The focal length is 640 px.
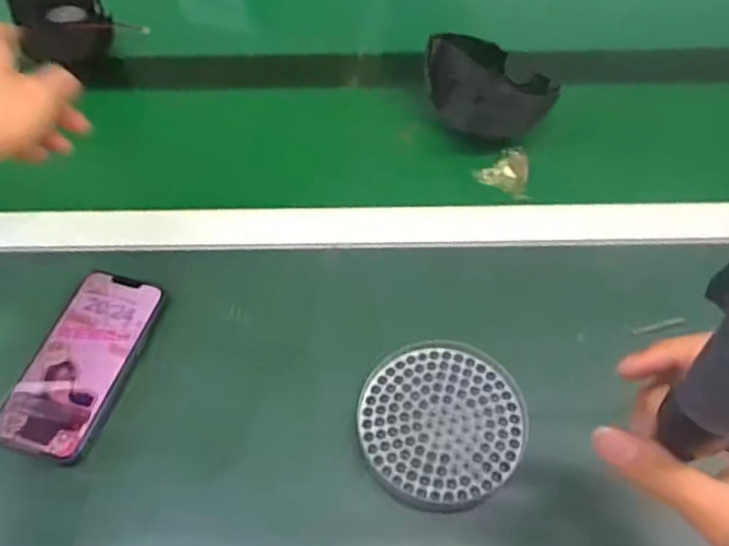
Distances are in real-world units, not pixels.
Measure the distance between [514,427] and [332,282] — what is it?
0.590 feet

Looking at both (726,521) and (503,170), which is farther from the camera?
(503,170)

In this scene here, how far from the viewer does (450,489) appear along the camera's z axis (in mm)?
414

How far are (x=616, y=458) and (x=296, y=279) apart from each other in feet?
0.97

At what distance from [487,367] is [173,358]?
0.24 metres

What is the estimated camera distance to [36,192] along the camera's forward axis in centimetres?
57.8

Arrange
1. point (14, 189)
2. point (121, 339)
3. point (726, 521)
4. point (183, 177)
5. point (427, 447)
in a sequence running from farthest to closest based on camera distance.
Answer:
point (183, 177), point (14, 189), point (121, 339), point (427, 447), point (726, 521)

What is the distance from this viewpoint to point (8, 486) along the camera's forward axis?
43.3 centimetres

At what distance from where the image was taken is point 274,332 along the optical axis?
51.1cm

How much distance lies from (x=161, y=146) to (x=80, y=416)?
0.28 metres

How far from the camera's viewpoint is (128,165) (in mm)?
612

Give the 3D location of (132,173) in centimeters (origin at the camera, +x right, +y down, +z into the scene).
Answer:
(-22.4, -9.5, 61.7)

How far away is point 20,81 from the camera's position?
1.282ft

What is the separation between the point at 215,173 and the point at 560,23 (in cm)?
48.8

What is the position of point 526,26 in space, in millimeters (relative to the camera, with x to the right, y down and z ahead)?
(215, -326, 841)

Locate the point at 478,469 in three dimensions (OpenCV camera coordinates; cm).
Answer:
(7.6, 13.0, 42.3)

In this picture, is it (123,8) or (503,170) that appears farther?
(123,8)

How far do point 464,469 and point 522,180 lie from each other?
275mm

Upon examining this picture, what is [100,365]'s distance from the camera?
18.58 inches

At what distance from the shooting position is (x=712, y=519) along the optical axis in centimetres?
28.0

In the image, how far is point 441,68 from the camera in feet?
1.96

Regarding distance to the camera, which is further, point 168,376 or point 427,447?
point 168,376

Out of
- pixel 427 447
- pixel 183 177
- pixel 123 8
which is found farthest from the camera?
pixel 123 8
